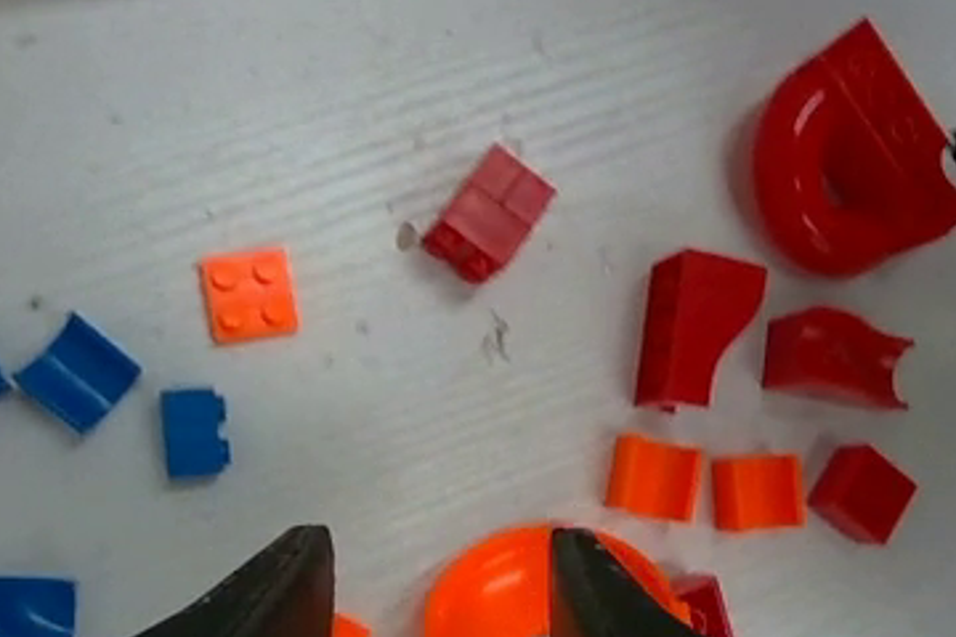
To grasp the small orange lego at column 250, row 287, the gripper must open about 1.6 cm.
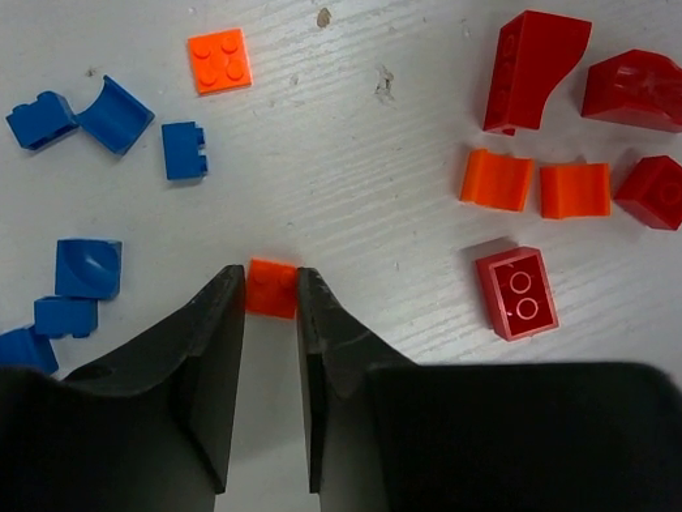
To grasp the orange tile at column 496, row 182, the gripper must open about 1.8 cm.
